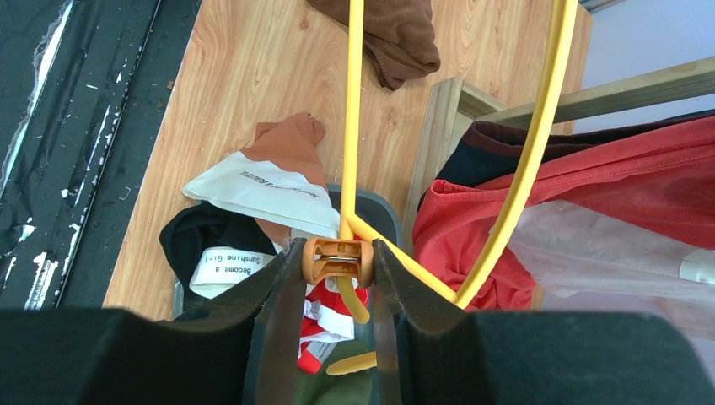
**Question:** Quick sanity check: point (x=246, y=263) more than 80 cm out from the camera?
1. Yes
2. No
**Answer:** 2. No

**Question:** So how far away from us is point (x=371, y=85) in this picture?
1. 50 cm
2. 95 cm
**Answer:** 1. 50 cm

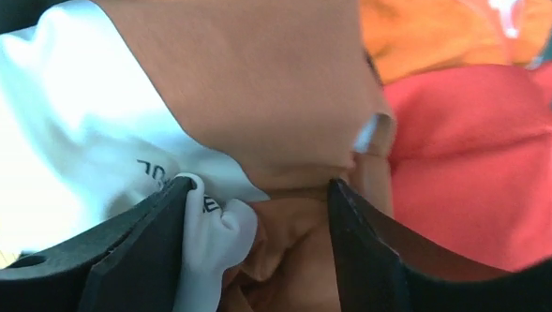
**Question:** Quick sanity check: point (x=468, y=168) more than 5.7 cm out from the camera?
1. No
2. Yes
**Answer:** 2. Yes

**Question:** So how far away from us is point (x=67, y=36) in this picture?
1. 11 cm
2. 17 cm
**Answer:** 1. 11 cm

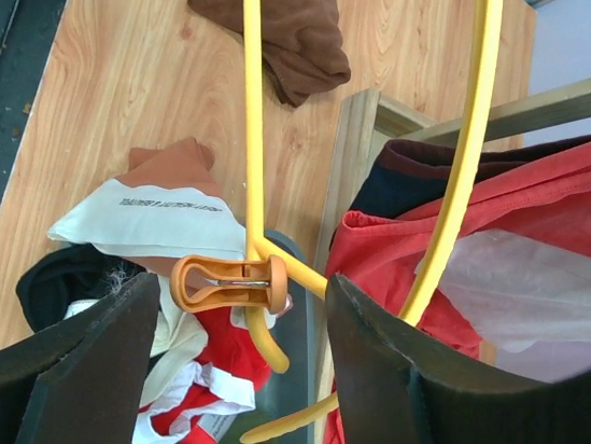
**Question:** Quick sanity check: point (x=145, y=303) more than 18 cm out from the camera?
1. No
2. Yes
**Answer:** 1. No

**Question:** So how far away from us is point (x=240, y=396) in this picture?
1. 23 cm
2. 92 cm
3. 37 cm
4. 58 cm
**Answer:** 3. 37 cm

